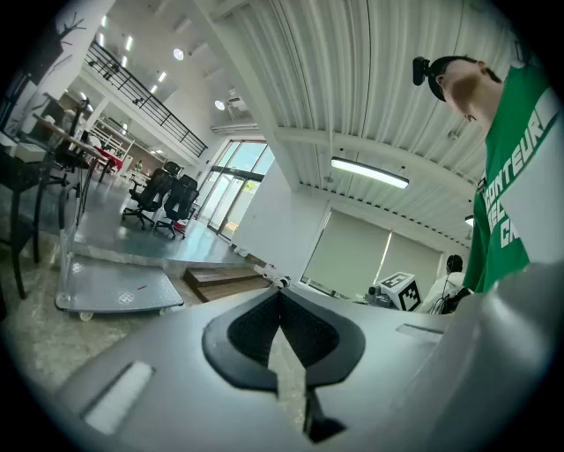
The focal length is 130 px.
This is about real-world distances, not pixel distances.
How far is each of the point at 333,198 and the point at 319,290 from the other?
7.978ft

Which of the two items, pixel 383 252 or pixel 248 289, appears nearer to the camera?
pixel 248 289

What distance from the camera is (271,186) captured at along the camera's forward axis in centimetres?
415.6

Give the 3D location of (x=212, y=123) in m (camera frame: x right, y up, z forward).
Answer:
(-3.710, 5.457, 5.778)

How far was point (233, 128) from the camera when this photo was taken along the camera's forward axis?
5428mm

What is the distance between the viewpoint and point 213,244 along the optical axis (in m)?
3.193

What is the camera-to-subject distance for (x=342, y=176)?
256.4 centimetres

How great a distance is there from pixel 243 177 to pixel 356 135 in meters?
4.391

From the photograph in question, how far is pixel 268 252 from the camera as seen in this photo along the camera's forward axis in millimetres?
3633

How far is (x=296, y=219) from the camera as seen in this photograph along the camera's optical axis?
3.635 m

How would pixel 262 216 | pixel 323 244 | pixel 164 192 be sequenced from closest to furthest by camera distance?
pixel 164 192
pixel 323 244
pixel 262 216

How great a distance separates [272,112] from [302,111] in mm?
509

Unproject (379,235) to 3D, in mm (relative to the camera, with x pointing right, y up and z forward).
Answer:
(2544, -302, 3009)

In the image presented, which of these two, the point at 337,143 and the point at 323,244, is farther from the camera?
the point at 323,244

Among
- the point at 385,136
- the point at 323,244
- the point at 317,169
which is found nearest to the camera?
the point at 385,136

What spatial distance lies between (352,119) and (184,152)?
280.46 inches

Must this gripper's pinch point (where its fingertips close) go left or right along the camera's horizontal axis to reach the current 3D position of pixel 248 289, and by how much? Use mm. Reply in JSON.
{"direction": "left", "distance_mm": 610}

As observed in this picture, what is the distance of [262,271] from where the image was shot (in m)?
3.354

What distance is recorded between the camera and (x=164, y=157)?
5.753m

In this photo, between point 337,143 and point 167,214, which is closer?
point 337,143

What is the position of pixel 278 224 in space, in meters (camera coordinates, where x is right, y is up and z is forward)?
(-0.066, -0.028, 3.758)

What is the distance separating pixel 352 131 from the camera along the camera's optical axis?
1.514 metres

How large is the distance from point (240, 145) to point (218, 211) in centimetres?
340.9

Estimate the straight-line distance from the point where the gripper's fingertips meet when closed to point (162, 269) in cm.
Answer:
191.5

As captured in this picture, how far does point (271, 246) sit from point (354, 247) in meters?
2.195

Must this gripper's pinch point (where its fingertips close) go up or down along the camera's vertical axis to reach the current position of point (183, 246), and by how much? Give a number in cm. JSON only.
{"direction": "down", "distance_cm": 34.9}

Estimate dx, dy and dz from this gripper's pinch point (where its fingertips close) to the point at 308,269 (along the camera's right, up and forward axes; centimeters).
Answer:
(71.1, -114.7, 322.8)
